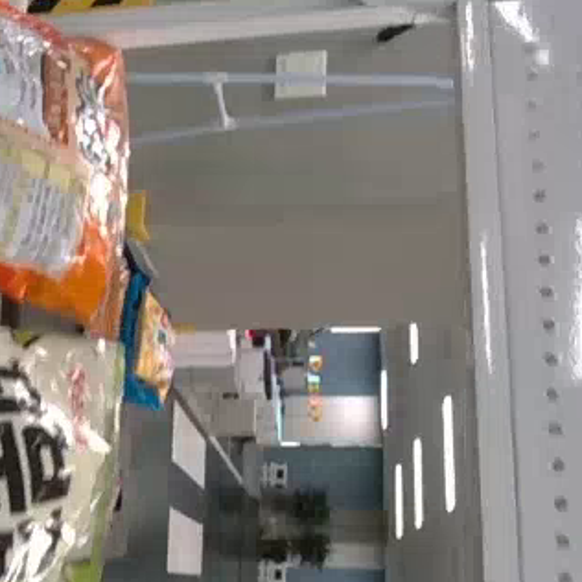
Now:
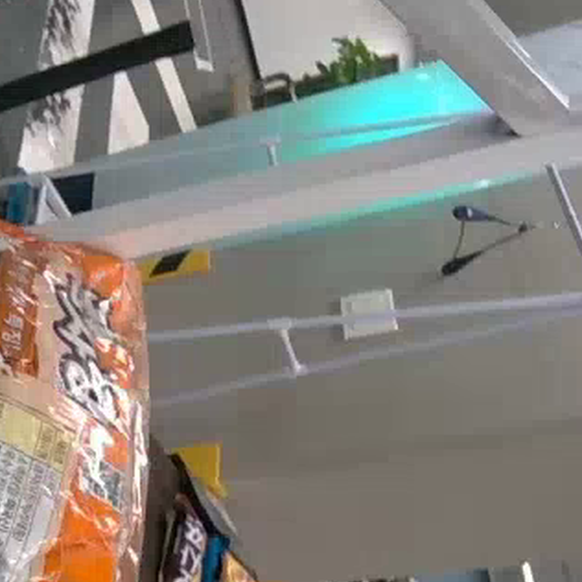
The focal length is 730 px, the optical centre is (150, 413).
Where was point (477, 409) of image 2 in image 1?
[382, 182]
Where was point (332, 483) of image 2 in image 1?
[246, 238]
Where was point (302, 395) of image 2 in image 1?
[231, 151]
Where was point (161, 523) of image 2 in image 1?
hidden
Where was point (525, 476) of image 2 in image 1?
[413, 247]
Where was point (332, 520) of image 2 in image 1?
[242, 272]
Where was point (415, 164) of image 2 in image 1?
[303, 14]
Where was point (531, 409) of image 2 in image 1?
[427, 187]
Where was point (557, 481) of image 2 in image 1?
[438, 254]
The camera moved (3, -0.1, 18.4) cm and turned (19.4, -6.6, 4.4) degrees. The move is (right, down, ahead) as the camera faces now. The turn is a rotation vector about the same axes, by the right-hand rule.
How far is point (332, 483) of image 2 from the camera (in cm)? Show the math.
In image 1: (246, 238)
Lens distortion: small
Corrected for the turn = (246, 238) rotated by (-19.4, 6.6, -4.4) degrees = (326, 478)
Parallax in x = 326 − 332 = -6 px, too small to triangulate
Estimated depth ≈ 160.2 cm
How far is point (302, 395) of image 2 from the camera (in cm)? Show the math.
In image 1: (231, 151)
Lens distortion: small
Corrected for the turn = (231, 151) rotated by (-19.4, 6.6, -4.4) degrees = (300, 398)
Parallax in y = 398 − 395 = 3 px, too small to triangulate
Estimated depth ≈ 159.6 cm
